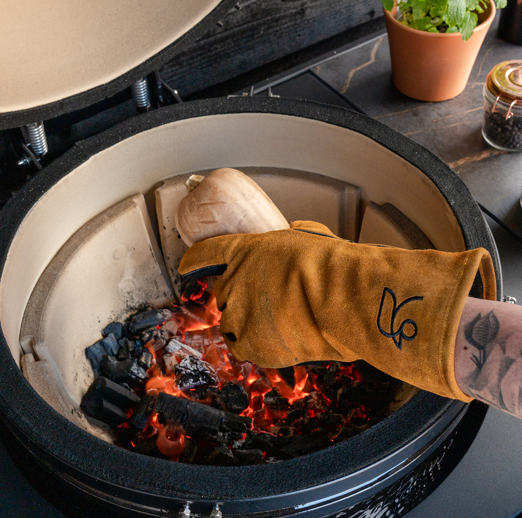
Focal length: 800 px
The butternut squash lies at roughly 33.1in from the camera.
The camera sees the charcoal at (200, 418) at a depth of 35.0in.
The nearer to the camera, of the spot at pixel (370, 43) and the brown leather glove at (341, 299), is the brown leather glove at (341, 299).
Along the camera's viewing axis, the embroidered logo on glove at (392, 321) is 27.1in out.
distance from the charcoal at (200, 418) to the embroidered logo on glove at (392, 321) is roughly 11.8in
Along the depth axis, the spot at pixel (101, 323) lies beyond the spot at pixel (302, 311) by 10.0in.
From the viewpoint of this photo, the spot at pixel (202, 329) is 40.6in away.
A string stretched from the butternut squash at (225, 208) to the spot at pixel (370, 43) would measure 21.6in.
